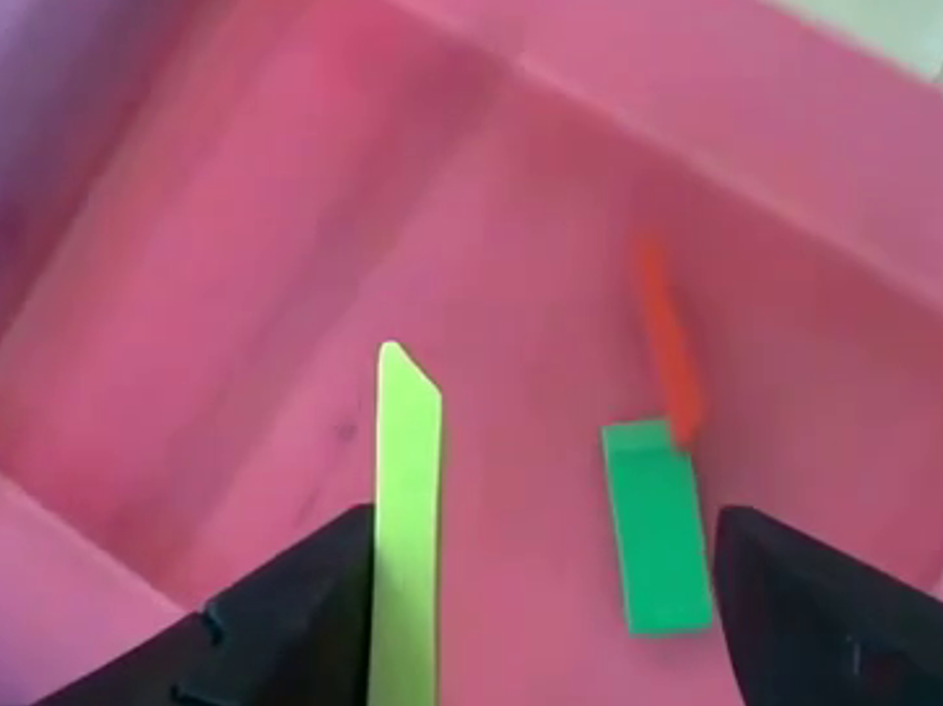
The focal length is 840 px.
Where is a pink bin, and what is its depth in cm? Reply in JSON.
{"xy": [227, 151], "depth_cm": 22.6}
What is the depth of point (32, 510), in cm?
23.0
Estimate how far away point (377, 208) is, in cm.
21.8
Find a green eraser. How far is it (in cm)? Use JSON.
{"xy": [653, 510], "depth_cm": 19.7}
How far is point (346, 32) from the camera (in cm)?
22.1
